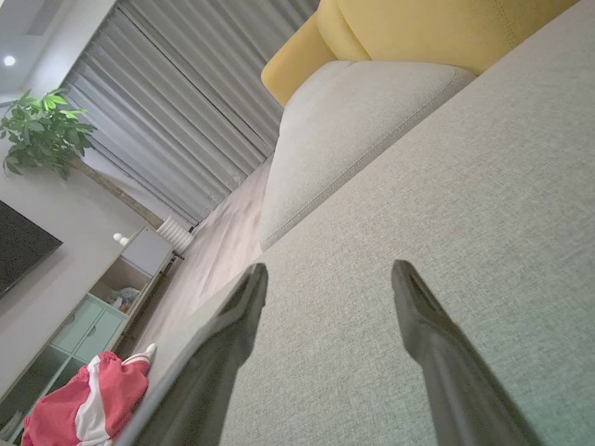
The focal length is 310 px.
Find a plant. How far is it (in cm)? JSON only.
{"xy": [44, 133], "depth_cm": 262.4}
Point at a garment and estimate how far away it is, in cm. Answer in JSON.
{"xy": [89, 402], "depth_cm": 38.9}
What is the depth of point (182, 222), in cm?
416.6
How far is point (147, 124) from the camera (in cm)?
352.0
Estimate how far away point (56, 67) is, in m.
3.15
